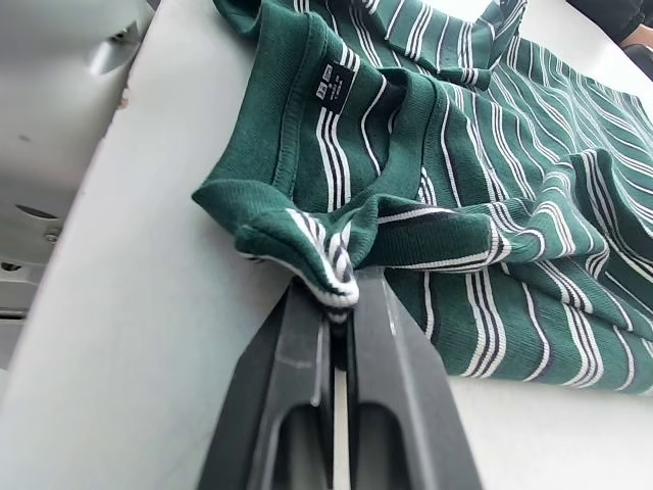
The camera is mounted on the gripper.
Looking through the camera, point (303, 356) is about 6 cm away.
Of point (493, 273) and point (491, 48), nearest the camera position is point (493, 273).
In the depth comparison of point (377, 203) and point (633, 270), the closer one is point (377, 203).
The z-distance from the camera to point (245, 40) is 15 cm.
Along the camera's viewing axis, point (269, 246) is 8 cm out.
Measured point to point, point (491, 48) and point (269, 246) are 26 cm apart.
